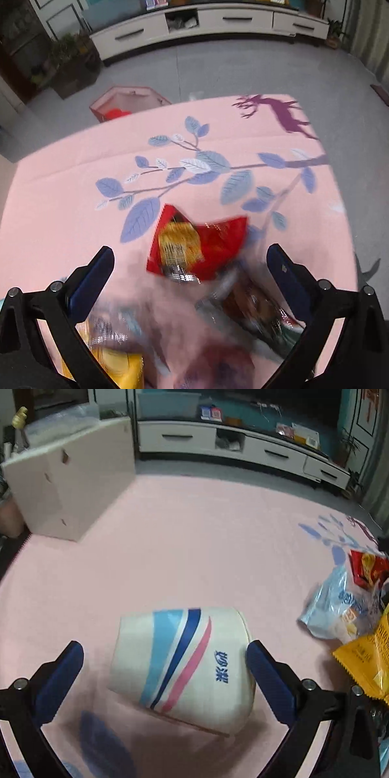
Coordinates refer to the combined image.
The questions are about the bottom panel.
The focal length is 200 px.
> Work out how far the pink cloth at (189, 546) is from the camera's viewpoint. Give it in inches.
Approximately 8.7 in
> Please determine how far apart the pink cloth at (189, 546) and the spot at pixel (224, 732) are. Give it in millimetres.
Approximately 182 mm
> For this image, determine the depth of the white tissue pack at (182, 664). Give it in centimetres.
Approximately 10.7 cm
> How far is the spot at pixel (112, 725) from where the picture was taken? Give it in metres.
Approximately 0.107 m
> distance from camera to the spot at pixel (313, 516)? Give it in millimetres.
Approximately 317 mm
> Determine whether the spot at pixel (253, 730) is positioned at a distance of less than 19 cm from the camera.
Yes
